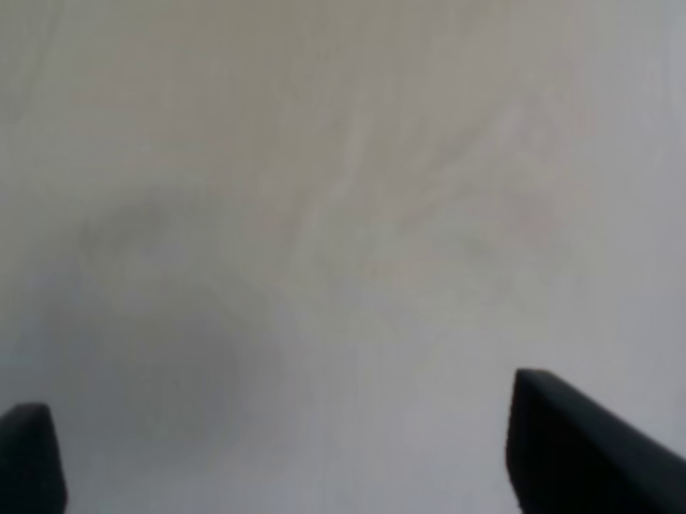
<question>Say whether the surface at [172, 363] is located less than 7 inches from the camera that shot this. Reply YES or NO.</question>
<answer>NO</answer>
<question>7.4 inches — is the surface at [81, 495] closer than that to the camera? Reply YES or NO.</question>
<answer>NO</answer>
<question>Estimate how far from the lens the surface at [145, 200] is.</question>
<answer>The camera is 14.9 inches from the surface at [145, 200].</answer>
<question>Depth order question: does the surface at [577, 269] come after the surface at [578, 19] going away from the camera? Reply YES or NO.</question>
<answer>NO</answer>
